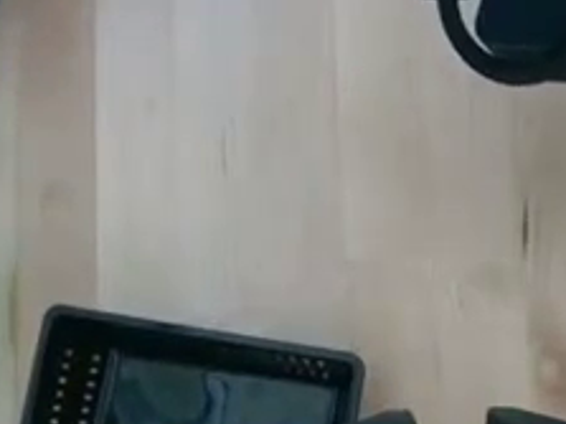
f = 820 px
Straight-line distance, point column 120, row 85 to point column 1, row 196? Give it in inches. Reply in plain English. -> The estimated distance from point column 1, row 196 to point column 120, row 85 is 3.7in.
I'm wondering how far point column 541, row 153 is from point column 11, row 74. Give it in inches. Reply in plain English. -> From point column 11, row 74 to point column 541, row 153 it is 12.1in.
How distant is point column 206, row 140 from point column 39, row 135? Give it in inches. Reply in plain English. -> Measured point to point, point column 39, row 135 and point column 206, row 140 are 3.9in apart.
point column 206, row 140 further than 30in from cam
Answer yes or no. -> no
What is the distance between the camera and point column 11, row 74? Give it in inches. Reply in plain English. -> Point column 11, row 74 appears at a camera distance of 20.0in.
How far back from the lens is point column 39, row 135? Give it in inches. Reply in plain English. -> Looking through the camera, point column 39, row 135 is about 19.5in away.
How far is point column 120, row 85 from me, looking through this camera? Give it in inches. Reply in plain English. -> The estimated depth of point column 120, row 85 from the camera is 19.4in.
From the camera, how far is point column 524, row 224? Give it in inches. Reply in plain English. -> In this image, the depth of point column 524, row 224 is roughly 16.9in.
